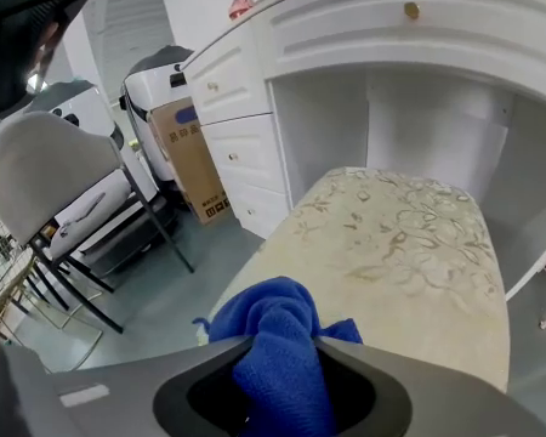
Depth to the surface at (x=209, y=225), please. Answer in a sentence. It's roughly 104.8 centimetres from the lens.
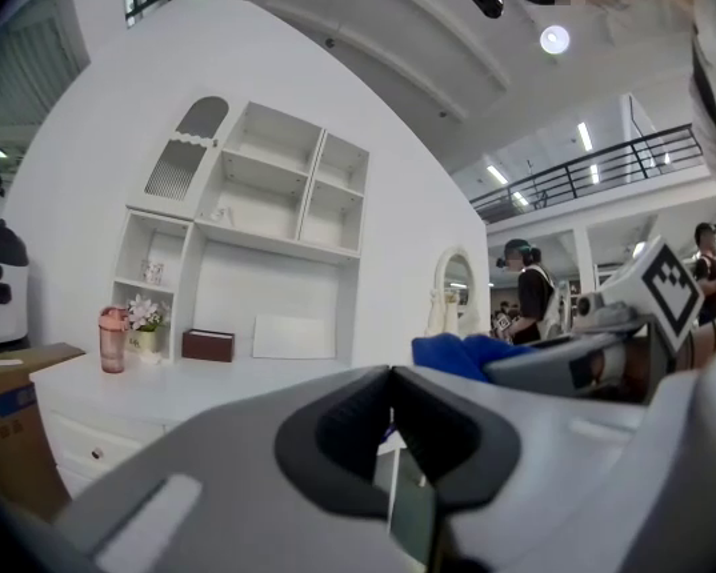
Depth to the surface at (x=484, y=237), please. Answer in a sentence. It's roughly 203.2 centimetres from the lens.
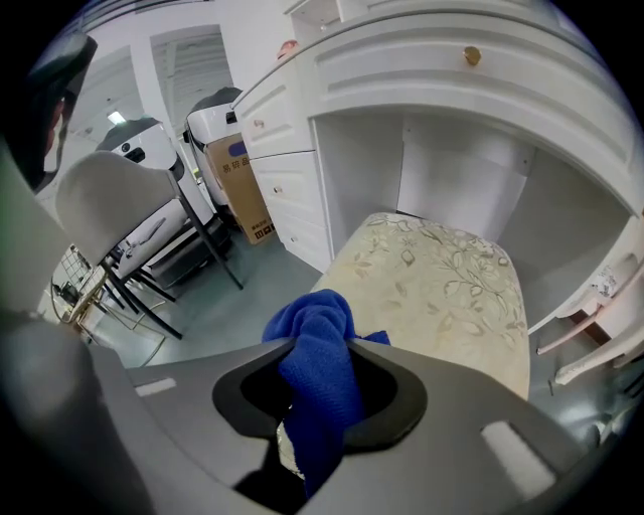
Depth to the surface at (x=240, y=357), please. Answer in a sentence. It's roughly 6.6 centimetres from the lens.
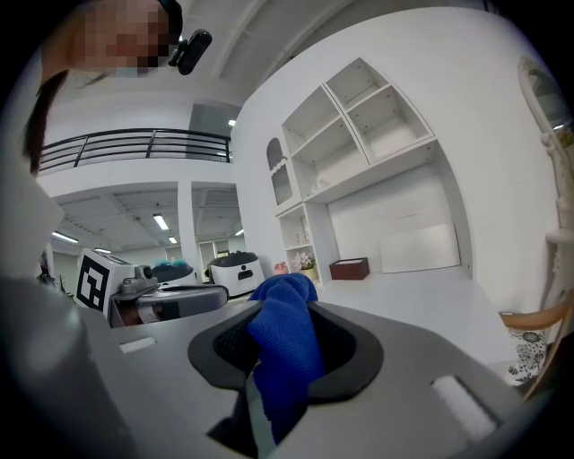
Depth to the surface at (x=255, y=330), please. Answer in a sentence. It's roughly 6.7 centimetres from the lens.
